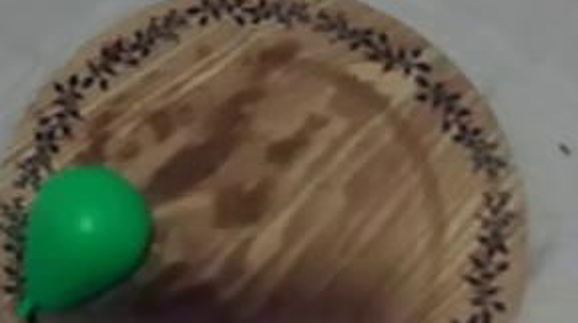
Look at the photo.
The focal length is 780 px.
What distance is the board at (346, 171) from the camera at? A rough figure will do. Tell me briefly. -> Around 452 millimetres.
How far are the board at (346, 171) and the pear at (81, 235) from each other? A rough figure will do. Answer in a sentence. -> My estimate is 156 millimetres.
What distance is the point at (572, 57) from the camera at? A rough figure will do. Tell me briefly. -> Roughly 483 millimetres.
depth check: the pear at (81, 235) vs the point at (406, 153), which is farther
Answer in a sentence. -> The point at (406, 153), it's more distant.
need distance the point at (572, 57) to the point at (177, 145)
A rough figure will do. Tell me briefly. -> Just about 259 millimetres.
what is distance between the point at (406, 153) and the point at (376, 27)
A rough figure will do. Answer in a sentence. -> They're about 83 millimetres apart.
